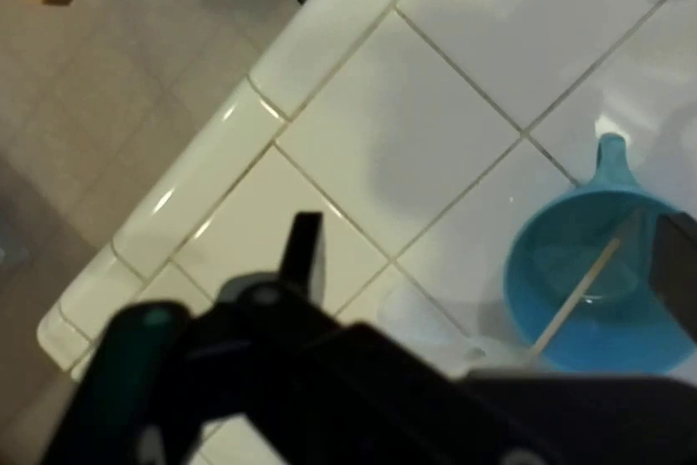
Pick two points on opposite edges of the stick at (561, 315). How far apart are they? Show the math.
True size ~ 8.2 cm
Opposite edges: (528, 361), (618, 239)
Size in the image = sqrt((618 - 528)**2 + (361 - 239)**2) = 152 px
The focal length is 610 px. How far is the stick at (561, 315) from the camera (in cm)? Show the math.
Distance from the camera = focal length * true size / size in the image = 610 * 8.2 / 152 = 32.9 cm
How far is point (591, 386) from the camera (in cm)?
9.4
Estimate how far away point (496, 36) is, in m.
0.340
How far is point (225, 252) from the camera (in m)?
0.402
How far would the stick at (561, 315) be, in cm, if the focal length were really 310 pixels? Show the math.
Distance from the camera = focal length * true size / size in the image = 310 * 8.2 / 152 = 16.7 cm
